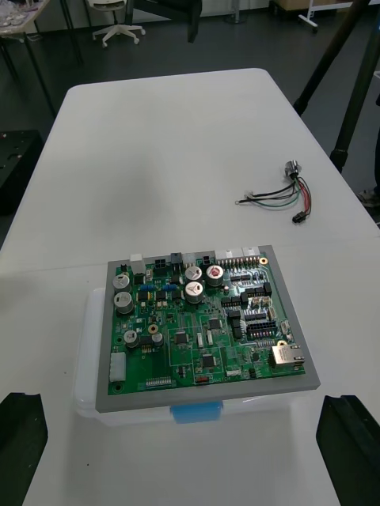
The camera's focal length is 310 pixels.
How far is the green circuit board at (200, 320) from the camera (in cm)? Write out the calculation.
Real span ≈ 17.0 cm
Endpoints: (111, 329), (284, 313)
Apparent span = √((284 - 111)² + (329 - 313)²) = 174 px
Distance = focal length × real span / apparent span = 310 × 17.0 / 174 = 30.3 cm
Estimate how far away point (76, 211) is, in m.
0.656
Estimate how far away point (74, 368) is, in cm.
42.8
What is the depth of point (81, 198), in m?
0.686
